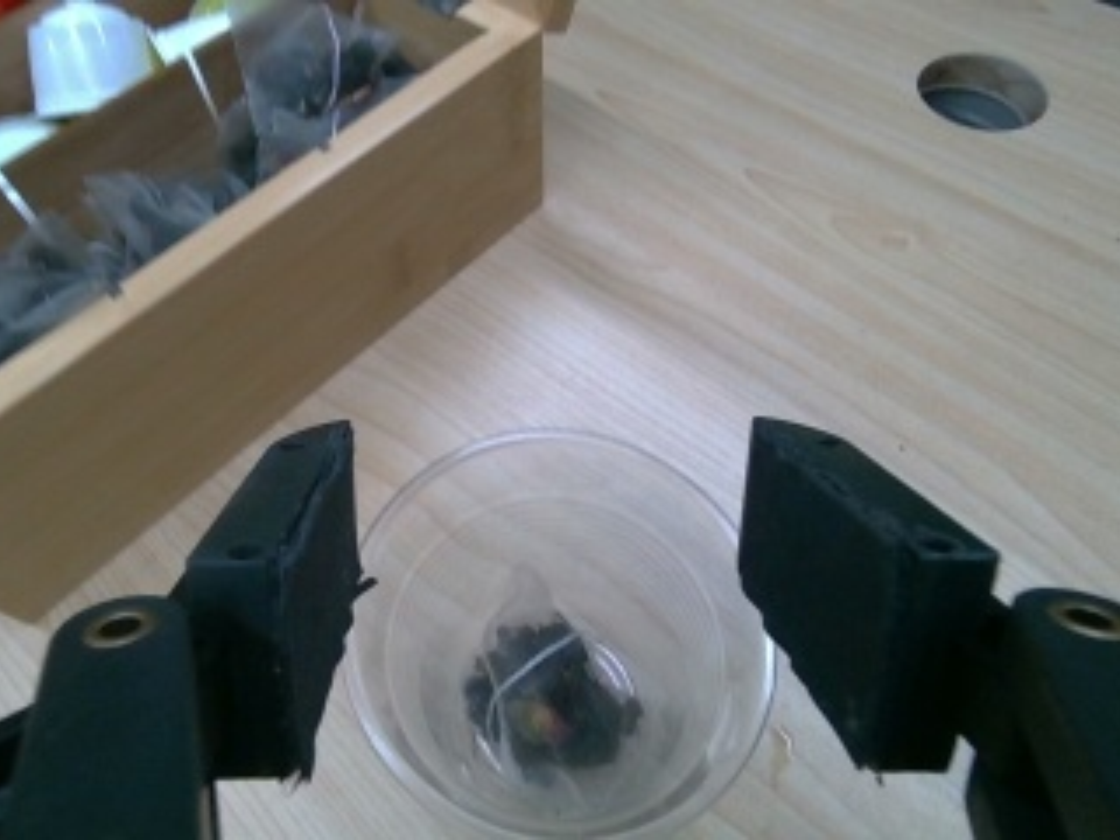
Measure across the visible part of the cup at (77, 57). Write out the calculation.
Real span ≈ 3.9 cm
Edges: (29, 65), (147, 47)
Span in pixels = sqrt((147 - 29)^2 + (65 - 47)^2) = 119 px
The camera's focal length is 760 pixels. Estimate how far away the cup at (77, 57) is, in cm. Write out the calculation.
Distance = focal length * real span / span in pixels = 760 * 3.9 / 119 = 24.9 cm
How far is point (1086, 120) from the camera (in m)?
0.302
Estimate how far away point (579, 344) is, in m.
0.264
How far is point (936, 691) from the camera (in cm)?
7.1
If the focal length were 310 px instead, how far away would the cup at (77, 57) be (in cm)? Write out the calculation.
Distance = focal length * real span / span in pixels = 310 * 3.9 / 119 = 10.2 cm
